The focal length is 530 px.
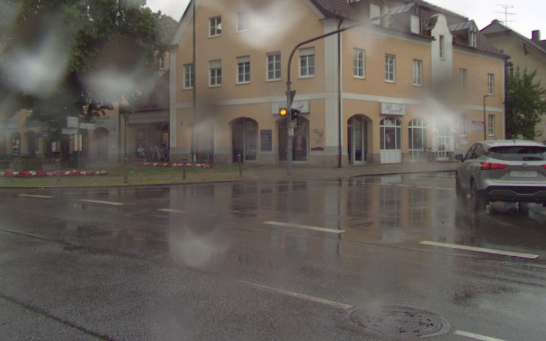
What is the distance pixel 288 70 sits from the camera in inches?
1183

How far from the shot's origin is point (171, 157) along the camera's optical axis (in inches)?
1397

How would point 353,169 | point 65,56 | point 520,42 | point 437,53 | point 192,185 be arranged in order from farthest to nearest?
1. point 520,42
2. point 437,53
3. point 353,169
4. point 65,56
5. point 192,185

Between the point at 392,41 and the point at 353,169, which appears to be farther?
the point at 392,41

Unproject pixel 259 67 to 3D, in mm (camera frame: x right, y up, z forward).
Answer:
(-817, 5926, 31098)

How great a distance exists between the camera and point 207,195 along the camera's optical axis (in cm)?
3741

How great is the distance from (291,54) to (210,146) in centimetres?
1008

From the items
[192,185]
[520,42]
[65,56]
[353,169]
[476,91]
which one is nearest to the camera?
[192,185]

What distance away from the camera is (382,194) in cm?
3153

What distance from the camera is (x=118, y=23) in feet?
87.8

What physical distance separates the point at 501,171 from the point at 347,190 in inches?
700

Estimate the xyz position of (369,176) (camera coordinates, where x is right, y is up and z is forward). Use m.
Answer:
(4.65, -0.26, 26.00)

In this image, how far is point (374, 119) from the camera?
31.0 m

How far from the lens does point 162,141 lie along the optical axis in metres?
41.9

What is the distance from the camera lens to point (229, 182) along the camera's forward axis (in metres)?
21.8

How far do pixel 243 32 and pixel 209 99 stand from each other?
4.76 metres

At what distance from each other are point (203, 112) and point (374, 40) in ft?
37.7

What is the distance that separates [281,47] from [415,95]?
31.2 feet

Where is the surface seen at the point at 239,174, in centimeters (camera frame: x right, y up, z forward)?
(-145, -14, 2258)

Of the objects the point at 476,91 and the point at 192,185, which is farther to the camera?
the point at 476,91

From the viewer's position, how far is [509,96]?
138ft

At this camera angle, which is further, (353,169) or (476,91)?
(476,91)

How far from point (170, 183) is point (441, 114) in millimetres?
21846
